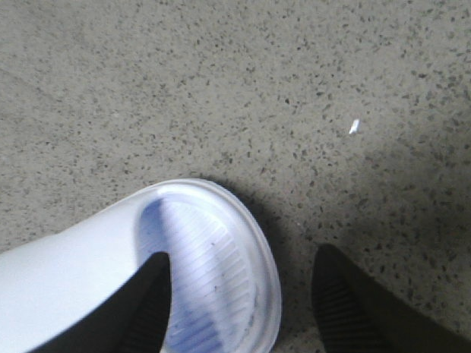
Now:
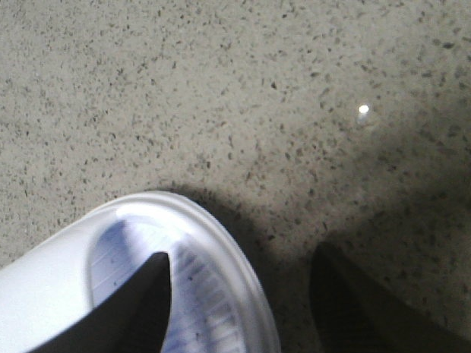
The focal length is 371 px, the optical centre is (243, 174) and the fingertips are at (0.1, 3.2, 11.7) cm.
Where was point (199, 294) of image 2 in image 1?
[219, 255]
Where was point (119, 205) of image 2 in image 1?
[159, 187]
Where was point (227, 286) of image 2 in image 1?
[243, 248]
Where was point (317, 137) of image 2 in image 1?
[319, 141]
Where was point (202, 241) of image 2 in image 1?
[225, 214]
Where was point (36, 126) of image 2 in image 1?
[87, 127]
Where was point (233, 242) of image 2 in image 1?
[251, 216]
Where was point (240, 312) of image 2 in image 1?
[252, 266]
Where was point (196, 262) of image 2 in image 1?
[218, 230]
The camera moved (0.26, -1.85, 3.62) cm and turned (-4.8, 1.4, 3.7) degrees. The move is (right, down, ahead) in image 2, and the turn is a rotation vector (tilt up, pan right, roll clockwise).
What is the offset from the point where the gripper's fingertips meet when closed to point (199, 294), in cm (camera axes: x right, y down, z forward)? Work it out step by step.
In image 1: (219, 255)
Lens distortion: small
Corrected for the turn = (219, 255) rotated by (4.8, -1.4, -3.7) degrees = (215, 225)
Shift in y = 225 - 294 = -69 px
Pixels from centre = 225 - 174 = 51 px
Depth = (focal length · move down - pixels from centre · move ahead) / shift = (371 · (-1.85) - 51 · 3.62) / (-69) = (-686.35 - 184.62) / (-69) = -870.97 / (-69) = 12.6 cm
Right of the camera = (x - centre x) · depth / focal length = (199 - 243) · 12.6 / 371 = -1.5 cm
Down from the camera = (y - centre y) · depth / focal length = (294 - 174) · 12.6 / 371 = 4.1 cm
From the fingertips = (right, down, depth) - fingertips = (-1.5, 4.1, 12.6) - (0.1, 3.2, 11.7) = (-1.6, 0.9, 0.9) cm
Between the fingers? maybe
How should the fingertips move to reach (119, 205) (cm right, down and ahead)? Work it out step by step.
In image 1: (159, 187)
Lens distortion: small
Corrected for the turn = (159, 187) rotated by (4.8, -1.4, -3.7) degrees = (149, 162)
Shift in y = 162 - 205 = -43 px
Pixels from centre = 162 - 174 = -12 px
Depth = (focal length · move down - pixels from centre · move ahead) / shift = (371 · (-1.85) - (-12) · 3.62) / (-43) = (-686.35 - (-43.44)) / (-43) = -642.91 / (-43) = 15.0 cm
Right of the camera = (x - centre x) · depth / focal length = (119 - 243) · 15.0 / 371 = -5.0 cm
Down from the camera = (y - centre y) · depth / focal length = (205 - 174) · 15.0 / 371 = 1.3 cm
From the fingertips = (right, down, depth) - fingertips = (-5.0, 1.3, 15.0) - (0.1, 3.2, 11.7) = (-5.1, -1.9, 3.3) cm
Between the fingers? no
